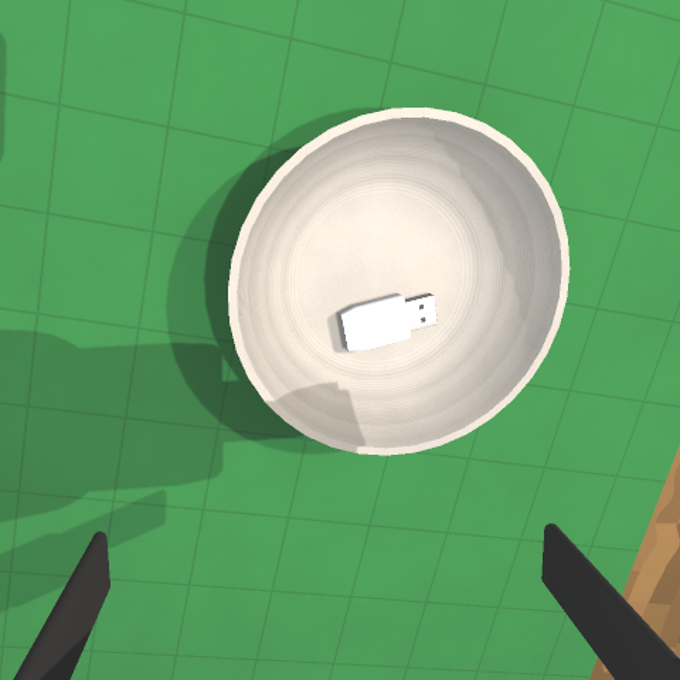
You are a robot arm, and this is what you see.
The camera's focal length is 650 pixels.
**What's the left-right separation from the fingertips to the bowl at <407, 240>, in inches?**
Right 1.6in

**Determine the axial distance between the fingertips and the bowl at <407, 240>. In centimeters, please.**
11.8cm

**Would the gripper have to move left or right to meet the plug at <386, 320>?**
Right

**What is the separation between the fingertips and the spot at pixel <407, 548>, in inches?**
6.4in

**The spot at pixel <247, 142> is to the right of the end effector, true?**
Nope

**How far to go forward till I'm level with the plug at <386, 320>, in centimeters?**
11.2cm

